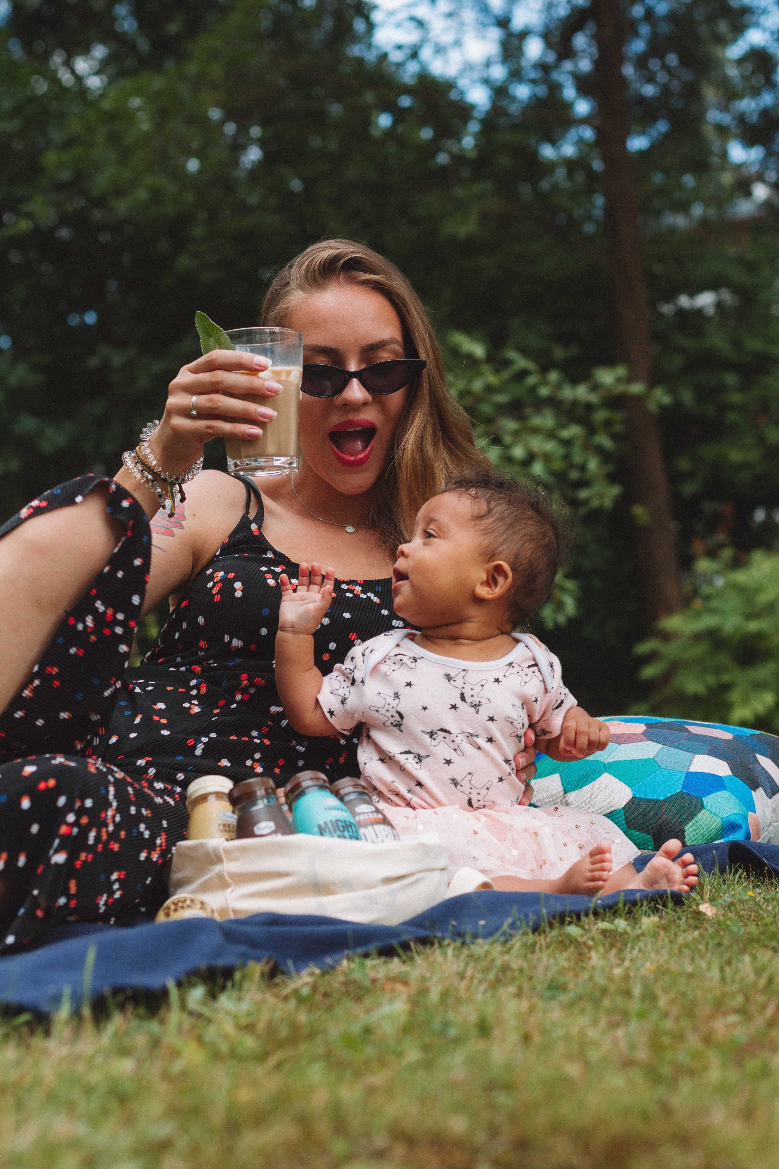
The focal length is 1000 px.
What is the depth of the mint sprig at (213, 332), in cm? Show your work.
Edge pixels: (197, 311), (207, 353)
Actual size ≈ 9.7 cm
Size in the image = √((207 − 197)² + (353 − 311)²) = 43 px
Depth = focal length × actual size / size in the image = 1000 × 9.7 / 43 = 225.6 cm
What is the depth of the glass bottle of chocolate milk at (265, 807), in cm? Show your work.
Edge pixels: (254, 777), (266, 836)
Actual size ≈ 12.1 cm
Size in the image = √((266 − 254)² + (836 − 777)²) = 60 px
Depth = focal length × actual size / size in the image = 1000 × 12.1 / 60 = 201.7 cm
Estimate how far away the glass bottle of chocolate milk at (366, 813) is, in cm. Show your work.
Edge pixels: (343, 778), (383, 841)
Actual size ≈ 15.7 cm
Size in the image = √((383 − 343)² + (841 − 778)²) = 75 px
Depth = focal length × actual size / size in the image = 1000 × 15.7 / 75 = 209.3 cm
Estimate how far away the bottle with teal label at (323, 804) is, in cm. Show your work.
Edge pixels: (304, 771), (351, 839)
Actual size ≈ 16.7 cm
Size in the image = √((351 − 304)² + (839 − 771)²) = 83 px
Depth = focal length × actual size / size in the image = 1000 × 16.7 / 83 = 201.2 cm
